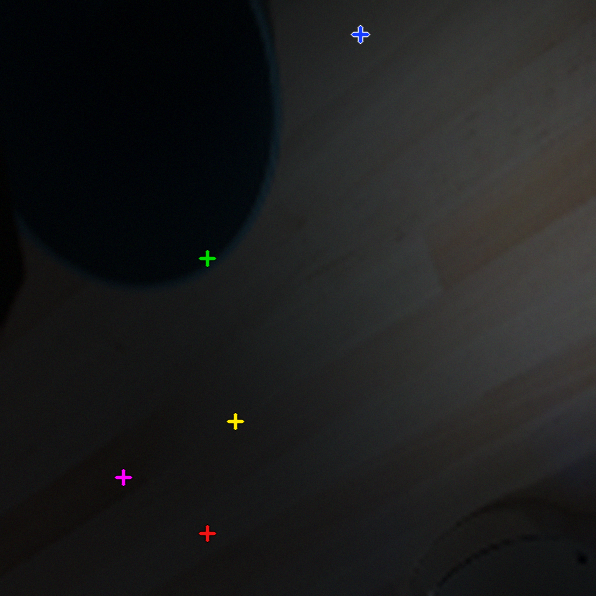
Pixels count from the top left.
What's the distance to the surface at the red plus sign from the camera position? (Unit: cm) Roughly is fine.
40 cm.
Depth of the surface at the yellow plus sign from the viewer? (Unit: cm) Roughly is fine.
35 cm.
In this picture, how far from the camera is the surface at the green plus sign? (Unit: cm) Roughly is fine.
17 cm.
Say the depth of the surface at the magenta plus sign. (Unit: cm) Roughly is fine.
36 cm.
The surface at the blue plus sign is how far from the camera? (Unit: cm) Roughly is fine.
24 cm.
